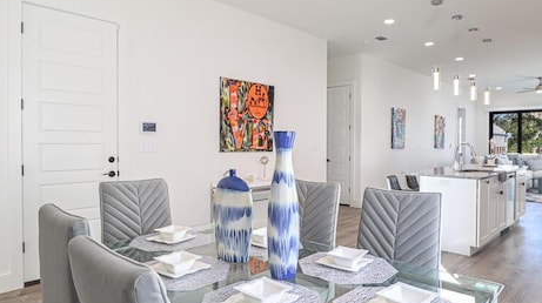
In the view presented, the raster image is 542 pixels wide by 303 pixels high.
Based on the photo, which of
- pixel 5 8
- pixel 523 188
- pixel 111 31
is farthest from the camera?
pixel 523 188

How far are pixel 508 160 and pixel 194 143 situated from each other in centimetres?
830

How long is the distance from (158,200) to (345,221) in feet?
11.7

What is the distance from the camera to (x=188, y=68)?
3.96 metres

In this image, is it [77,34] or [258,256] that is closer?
[258,256]

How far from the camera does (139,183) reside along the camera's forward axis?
2382 millimetres

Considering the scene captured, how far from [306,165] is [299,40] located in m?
1.81

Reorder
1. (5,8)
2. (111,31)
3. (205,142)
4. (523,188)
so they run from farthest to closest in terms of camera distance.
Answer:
(523,188)
(205,142)
(111,31)
(5,8)

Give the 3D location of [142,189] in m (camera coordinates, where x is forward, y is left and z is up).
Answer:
(2.37, 0.83, -0.25)

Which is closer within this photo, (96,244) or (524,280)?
(96,244)

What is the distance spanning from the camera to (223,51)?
169 inches

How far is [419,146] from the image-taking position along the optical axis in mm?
8286

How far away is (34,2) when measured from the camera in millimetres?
2966

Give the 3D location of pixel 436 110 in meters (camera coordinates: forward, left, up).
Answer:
(8.98, -4.14, 1.01)

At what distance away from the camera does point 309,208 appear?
2337 mm

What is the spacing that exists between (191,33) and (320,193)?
8.41 ft

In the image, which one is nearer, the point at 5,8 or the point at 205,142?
the point at 5,8

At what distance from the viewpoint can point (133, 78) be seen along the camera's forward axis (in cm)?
353

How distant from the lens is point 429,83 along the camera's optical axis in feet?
28.3

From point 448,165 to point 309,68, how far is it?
20.3ft

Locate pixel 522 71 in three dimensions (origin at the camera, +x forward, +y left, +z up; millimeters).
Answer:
(7904, -5558, 1777)

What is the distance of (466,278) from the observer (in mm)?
1470

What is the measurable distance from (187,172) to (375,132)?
13.3 ft
